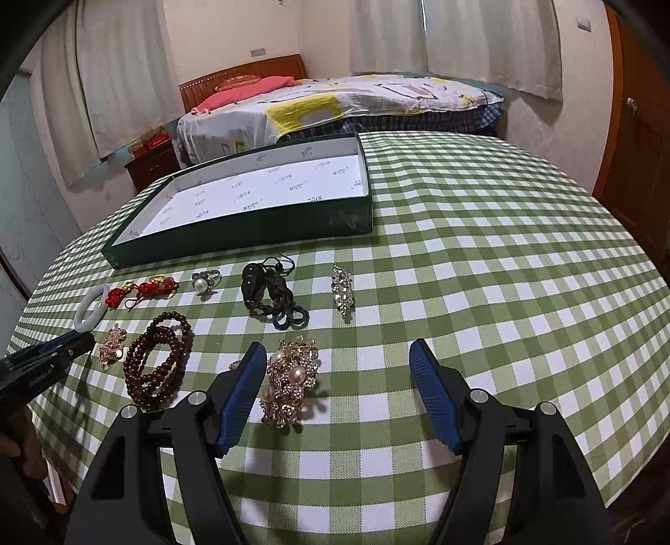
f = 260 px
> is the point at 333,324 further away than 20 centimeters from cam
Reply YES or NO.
NO.
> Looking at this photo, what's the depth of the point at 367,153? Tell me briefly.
36.1 centimeters or so.
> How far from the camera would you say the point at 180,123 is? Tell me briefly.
Looks like 164.2 centimeters.
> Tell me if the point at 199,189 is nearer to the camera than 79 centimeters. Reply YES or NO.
YES.
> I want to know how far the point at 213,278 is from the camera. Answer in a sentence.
It's roughly 19.8 centimeters from the lens.
